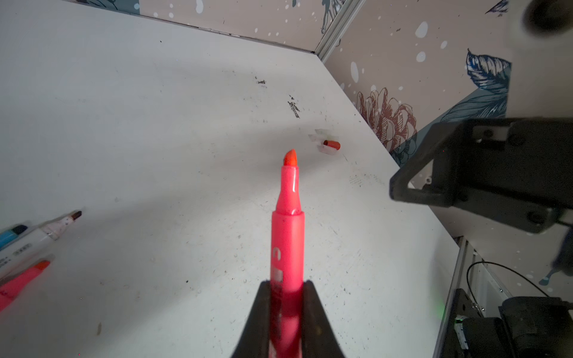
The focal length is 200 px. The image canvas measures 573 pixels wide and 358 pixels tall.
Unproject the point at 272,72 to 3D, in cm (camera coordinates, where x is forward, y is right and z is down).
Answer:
(49.7, -3.3, -23.5)

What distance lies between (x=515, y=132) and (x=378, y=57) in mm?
609

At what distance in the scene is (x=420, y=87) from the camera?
1.869 ft

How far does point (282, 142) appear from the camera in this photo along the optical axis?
15.29 inches

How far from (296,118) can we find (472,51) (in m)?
0.449

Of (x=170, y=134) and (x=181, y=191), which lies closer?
(x=181, y=191)

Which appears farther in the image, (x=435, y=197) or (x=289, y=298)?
(x=435, y=197)

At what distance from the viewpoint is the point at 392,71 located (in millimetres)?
611

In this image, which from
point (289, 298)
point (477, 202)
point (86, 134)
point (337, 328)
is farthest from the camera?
point (337, 328)

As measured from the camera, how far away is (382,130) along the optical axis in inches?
26.60

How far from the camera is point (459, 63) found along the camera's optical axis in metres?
0.500

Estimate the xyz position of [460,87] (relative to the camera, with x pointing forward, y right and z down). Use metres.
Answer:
(0.510, 0.443, -0.206)

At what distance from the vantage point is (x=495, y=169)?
0.153m

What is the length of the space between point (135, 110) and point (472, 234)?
2.712 feet

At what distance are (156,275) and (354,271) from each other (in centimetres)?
27.3

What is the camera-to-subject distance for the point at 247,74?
0.441m

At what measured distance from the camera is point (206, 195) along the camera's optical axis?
0.858ft

